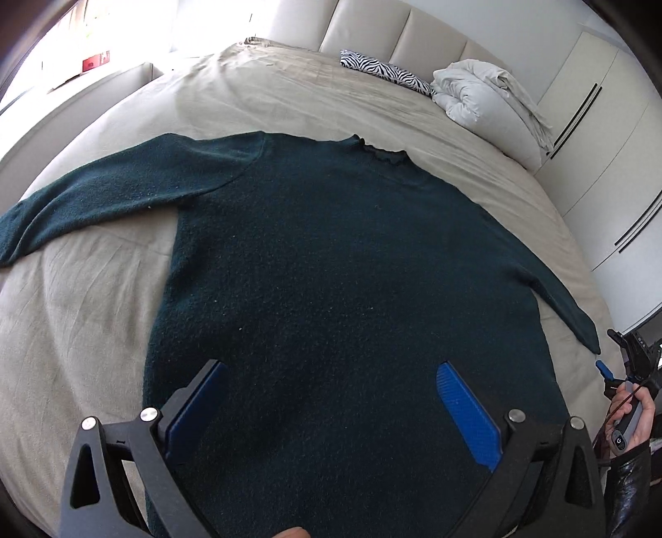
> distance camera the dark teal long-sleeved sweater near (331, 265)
~22.4 centimeters.
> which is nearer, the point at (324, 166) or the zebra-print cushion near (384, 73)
The point at (324, 166).
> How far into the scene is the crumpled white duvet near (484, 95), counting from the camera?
~75.2 centimeters.
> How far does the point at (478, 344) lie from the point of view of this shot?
~23.3 centimeters.
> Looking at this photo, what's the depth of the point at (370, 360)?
~18.9 centimeters.
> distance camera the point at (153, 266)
~17.4 centimeters.
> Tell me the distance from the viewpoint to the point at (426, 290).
~24.6 centimeters.
